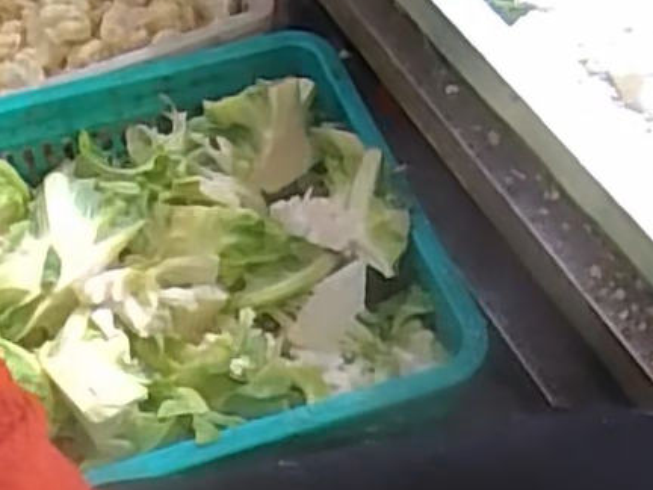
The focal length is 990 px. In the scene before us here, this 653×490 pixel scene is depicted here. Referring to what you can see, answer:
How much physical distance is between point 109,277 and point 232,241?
9.0 cm

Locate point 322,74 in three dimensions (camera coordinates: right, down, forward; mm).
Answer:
(-3, -135, 785)

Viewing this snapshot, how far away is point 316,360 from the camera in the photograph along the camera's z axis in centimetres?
68.1

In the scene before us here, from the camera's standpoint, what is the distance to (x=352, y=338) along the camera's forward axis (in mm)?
686

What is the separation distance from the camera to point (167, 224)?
27.85 inches

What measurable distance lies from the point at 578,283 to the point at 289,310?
0.748 ft

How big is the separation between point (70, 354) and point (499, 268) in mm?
299

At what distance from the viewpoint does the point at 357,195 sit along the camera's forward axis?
720 mm

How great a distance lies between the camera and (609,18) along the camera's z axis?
0.68m

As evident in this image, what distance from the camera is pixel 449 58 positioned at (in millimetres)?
588

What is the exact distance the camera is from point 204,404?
0.61 metres

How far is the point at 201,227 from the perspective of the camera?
27.24 inches

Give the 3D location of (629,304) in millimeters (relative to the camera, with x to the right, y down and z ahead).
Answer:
(161, 32, 525)

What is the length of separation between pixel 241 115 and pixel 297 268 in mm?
121

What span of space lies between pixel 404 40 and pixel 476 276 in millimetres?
181

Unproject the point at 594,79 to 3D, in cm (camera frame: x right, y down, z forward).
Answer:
(17.5, -10.8, 64.4)

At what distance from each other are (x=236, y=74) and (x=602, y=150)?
0.32m

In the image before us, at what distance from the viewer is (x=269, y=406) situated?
2.062 feet
